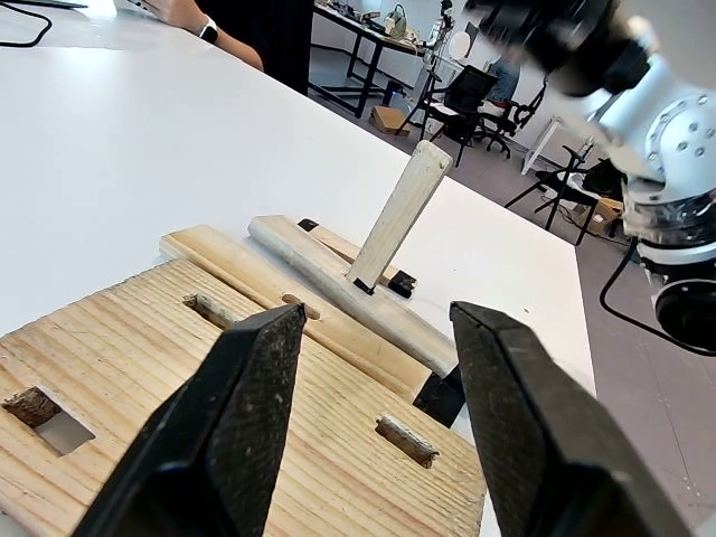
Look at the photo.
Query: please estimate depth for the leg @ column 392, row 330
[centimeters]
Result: Its depth is about 25.9 cm.
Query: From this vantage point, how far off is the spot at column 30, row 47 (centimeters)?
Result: The camera is 42.8 cm from the spot at column 30, row 47.
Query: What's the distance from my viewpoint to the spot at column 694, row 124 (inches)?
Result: Approximately 8.5 in.
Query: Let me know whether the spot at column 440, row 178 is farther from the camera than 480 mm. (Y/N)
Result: N
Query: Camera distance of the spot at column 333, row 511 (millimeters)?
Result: The spot at column 333, row 511 sits about 147 mm away.
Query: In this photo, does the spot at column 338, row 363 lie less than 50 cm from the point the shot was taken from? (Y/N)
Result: Y
